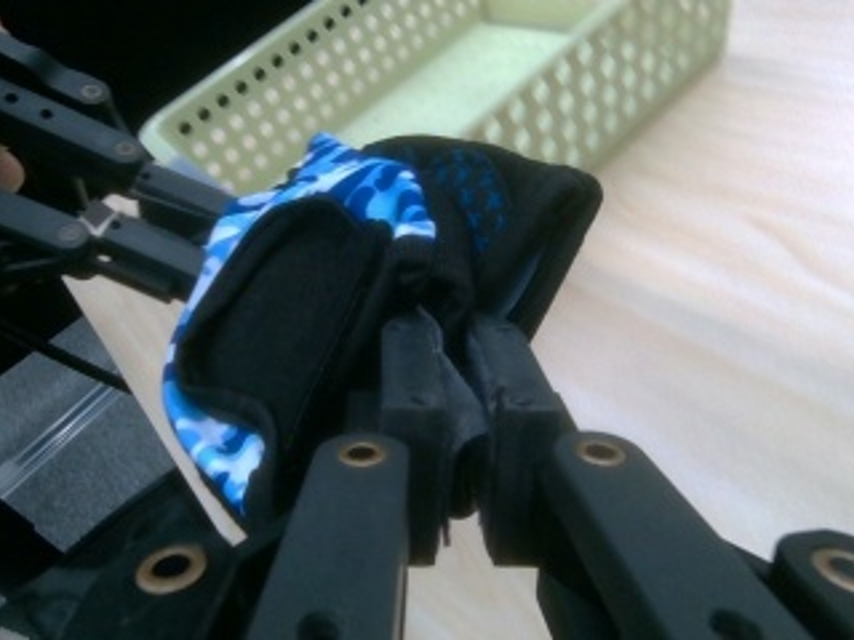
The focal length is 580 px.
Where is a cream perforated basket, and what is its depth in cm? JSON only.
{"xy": [535, 76], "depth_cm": 24.6}
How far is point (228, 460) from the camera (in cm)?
10.1
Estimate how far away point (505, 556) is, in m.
0.075
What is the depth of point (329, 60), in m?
0.400
